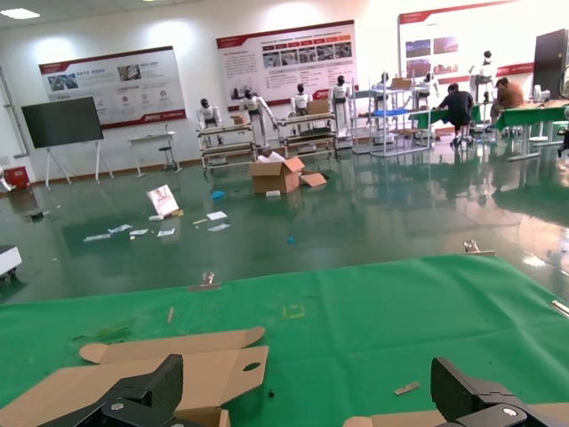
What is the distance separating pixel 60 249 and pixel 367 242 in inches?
113.28

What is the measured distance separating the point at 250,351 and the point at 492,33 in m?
6.698

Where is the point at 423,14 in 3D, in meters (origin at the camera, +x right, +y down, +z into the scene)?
(2.239, -3.279, 5.625)

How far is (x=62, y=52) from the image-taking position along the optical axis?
5643 millimetres

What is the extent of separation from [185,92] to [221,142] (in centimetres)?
101.8

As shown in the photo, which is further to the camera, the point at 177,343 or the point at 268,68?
the point at 268,68

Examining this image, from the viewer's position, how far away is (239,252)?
2.914m

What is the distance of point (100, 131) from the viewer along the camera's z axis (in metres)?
5.925

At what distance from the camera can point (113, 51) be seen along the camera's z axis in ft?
18.468

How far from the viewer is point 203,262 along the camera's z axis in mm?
2791

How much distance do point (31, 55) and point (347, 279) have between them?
7.139 m

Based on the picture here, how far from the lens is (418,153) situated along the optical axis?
5699 millimetres

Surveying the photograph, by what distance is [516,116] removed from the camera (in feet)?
13.531

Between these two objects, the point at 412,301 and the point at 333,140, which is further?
the point at 333,140

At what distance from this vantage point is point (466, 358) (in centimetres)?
46.9

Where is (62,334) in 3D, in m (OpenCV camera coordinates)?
(-0.426, 0.225, 0.655)

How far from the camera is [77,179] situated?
6230 mm

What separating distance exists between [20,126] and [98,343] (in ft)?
22.890

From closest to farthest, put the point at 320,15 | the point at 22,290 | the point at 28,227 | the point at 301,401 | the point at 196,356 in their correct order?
the point at 301,401, the point at 196,356, the point at 22,290, the point at 28,227, the point at 320,15

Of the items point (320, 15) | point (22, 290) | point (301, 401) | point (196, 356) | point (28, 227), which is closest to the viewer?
point (301, 401)

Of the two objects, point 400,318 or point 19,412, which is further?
point 400,318

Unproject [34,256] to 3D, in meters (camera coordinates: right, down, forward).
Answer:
(-2.351, 0.382, 3.212)

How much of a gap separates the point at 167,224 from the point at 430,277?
11.337 feet
